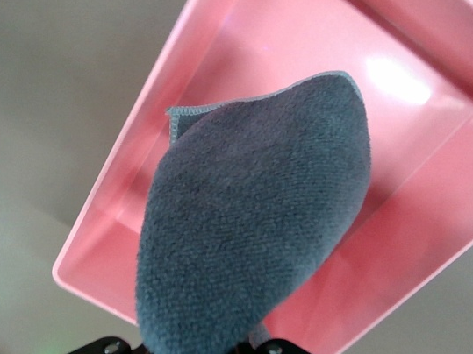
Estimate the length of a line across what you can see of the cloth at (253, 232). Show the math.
Actual span ≈ 7.2 cm
Edge pixels: (145, 208), (332, 250)
Span in pixels = √((332 − 145)² + (250 − 208)²) = 192 px
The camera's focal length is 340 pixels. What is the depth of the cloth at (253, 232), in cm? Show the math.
Depth = focal length × actual span / span in pixels = 340 × 7.2 / 192 = 12.8 cm
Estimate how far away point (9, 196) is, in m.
0.37
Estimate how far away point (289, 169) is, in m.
0.13
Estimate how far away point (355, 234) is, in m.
0.35
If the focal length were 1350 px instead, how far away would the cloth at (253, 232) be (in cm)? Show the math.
Depth = focal length × actual span / span in pixels = 1350 × 7.2 / 192 = 50.6 cm
